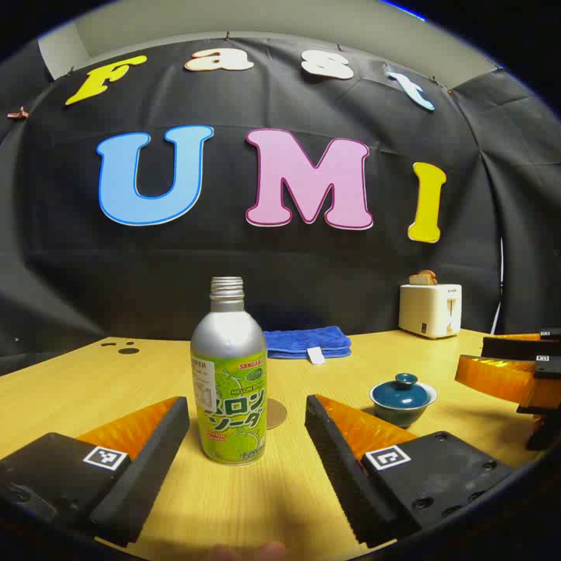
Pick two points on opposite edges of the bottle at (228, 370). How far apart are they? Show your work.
True span ≈ 5.7 cm
Edge pixels: (192, 370), (266, 370)
Span in the image = 266 − 192 = 74 px
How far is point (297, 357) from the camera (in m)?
0.504
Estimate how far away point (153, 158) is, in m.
0.534
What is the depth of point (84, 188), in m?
0.530
